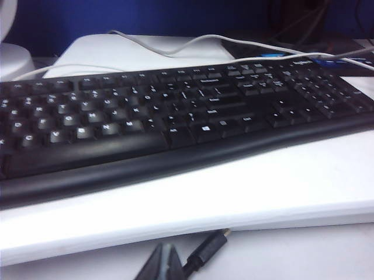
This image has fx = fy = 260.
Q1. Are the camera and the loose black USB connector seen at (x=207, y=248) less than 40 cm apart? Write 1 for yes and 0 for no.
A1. 1

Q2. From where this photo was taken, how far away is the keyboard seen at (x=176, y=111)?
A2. 24.5 cm.

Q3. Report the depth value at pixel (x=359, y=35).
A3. 56.6 cm.

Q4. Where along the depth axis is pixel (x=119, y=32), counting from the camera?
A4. 51.6 cm.

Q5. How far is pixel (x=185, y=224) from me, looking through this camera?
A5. 17.8 cm.

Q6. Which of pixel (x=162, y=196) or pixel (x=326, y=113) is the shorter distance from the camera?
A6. Pixel (x=162, y=196).

